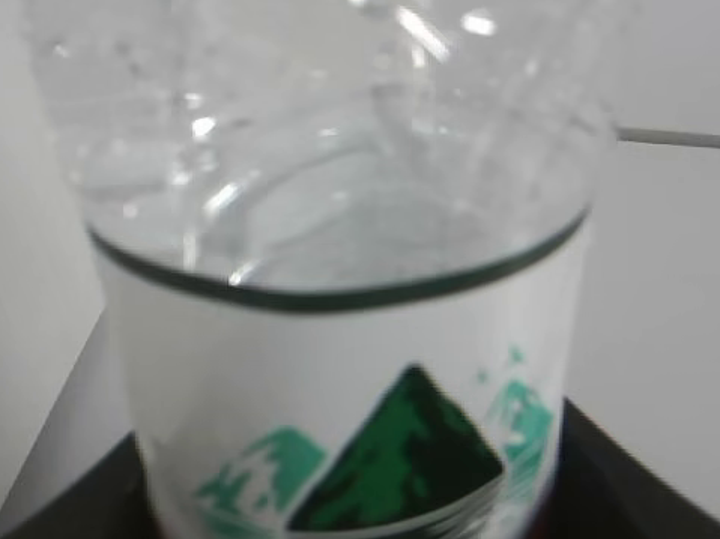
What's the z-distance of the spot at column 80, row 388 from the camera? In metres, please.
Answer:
Maybe 0.332 metres.
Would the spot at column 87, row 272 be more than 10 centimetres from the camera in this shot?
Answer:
Yes
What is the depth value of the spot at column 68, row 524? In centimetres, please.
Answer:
It's 7.9 centimetres away.
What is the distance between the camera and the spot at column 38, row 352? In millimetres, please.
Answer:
It's about 320 millimetres away.
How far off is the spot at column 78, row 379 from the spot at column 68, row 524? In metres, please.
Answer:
Straight line: 0.274 metres.
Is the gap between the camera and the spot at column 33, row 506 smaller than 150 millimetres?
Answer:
No
